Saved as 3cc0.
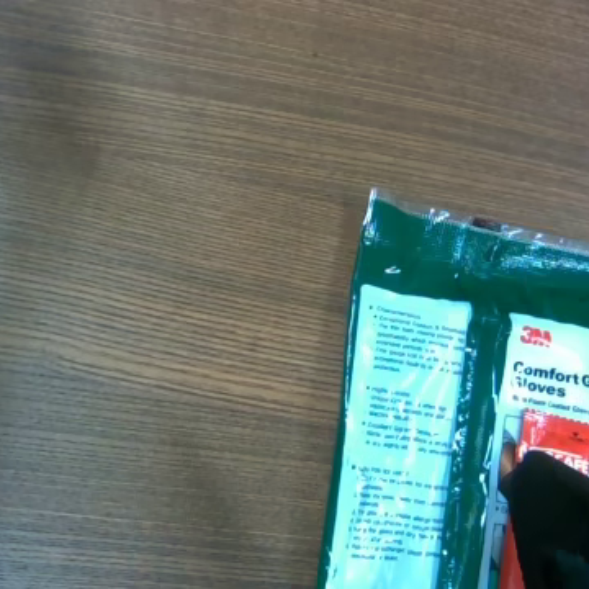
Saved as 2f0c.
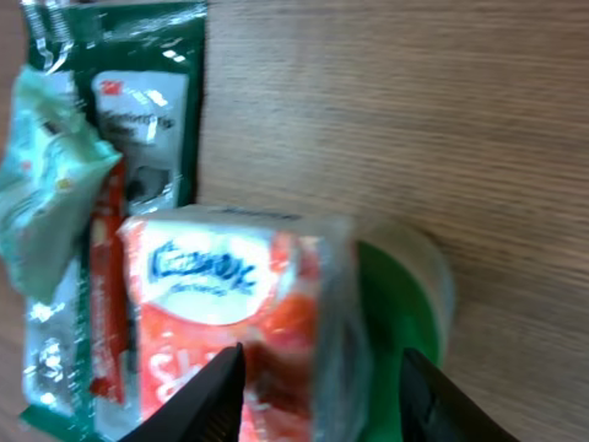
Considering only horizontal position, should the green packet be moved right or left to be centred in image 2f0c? right
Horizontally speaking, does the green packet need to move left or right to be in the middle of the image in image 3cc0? left
